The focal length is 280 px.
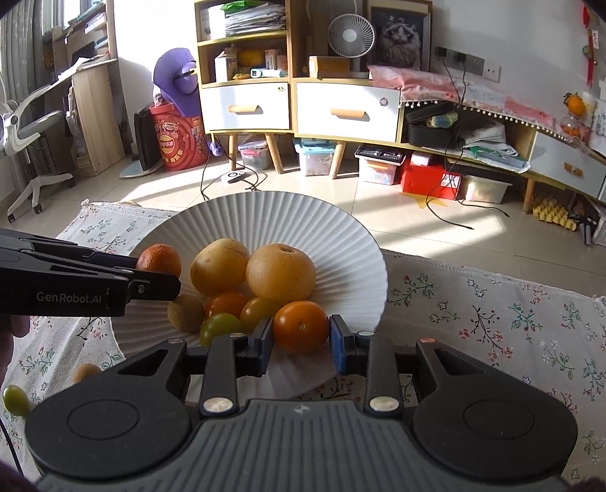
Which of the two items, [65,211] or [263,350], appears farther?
[65,211]

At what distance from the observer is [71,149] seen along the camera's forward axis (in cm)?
125.4

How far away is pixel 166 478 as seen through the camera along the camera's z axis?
0.032 m

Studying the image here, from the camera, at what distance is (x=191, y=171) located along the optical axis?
3.977 ft

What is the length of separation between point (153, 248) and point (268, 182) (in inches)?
37.17

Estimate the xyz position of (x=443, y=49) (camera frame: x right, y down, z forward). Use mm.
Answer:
(574, -835, 789)

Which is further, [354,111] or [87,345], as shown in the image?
[354,111]

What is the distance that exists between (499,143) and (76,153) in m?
2.228

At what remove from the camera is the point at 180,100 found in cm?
99.6

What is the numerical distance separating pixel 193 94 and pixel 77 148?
0.954 meters

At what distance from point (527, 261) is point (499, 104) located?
1.825ft

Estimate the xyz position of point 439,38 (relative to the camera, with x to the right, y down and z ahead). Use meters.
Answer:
(0.561, -0.883, 0.775)

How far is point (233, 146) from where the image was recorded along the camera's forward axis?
1105 millimetres

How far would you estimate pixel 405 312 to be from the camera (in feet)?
0.698

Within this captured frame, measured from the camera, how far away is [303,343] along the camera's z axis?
0.441 ft

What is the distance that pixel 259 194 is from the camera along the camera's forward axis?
0.276 meters

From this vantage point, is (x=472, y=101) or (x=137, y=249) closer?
(x=137, y=249)

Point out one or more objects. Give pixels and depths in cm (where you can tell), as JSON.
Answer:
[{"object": "white ribbed plate", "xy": [264, 215], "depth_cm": 26.7}, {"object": "green tomato", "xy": [14, 399]}, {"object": "floral cloth", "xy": [492, 314], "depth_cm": 20.3}, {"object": "orange tomato", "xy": [300, 327], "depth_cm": 13.5}, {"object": "small brown fruit", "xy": [85, 372]}]
